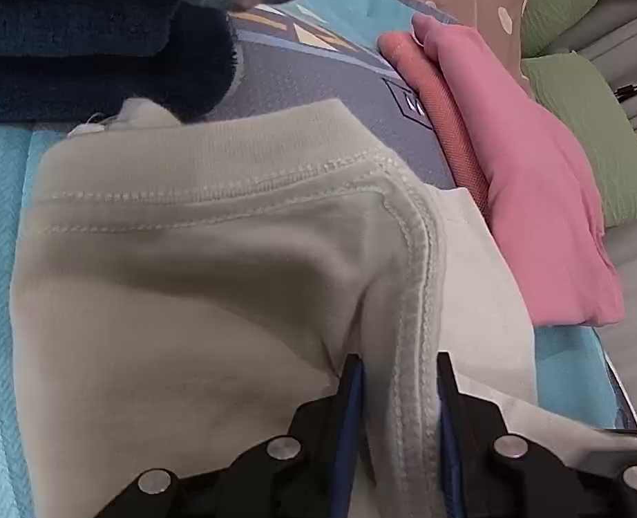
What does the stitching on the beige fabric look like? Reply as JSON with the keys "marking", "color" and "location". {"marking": "lines of visible stitching", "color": "off-white", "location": "along the band and the folded edge"}
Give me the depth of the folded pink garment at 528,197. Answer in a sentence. The camera is 25.5 centimeters from the folded pink garment at 528,197.
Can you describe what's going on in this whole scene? Two dark gripper fingers are positioned on either side of a stitched edge of beige cloth in the foreground. Behind it lie a navy folded textile, pink and coral-red fabric items, and green cushions. The surface underneath is covered in light blue and patterned grey cloth.
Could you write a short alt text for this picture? A black gripper holds the stitched edge of a beige piece of fabric, with folded textiles and green cushions behind it.
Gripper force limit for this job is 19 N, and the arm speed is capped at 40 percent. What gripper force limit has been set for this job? The gripper force limit is set to 19 N.
